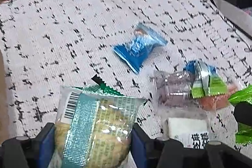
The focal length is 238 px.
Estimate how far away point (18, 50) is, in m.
0.309
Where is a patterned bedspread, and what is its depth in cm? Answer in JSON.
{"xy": [63, 25], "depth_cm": 33.8}
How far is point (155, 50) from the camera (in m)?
0.320
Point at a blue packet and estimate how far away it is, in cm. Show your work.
Location: (138, 47)
Edge pixels: (123, 62), (154, 30)
Size in pixels = √((154 - 123)² + (62 - 30)²) = 45 px
Actual size ≈ 6.0 cm
Depth = focal length · actual size / size in pixels = 238 · 6.0 / 45 = 31.7 cm
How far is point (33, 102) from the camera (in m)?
0.265
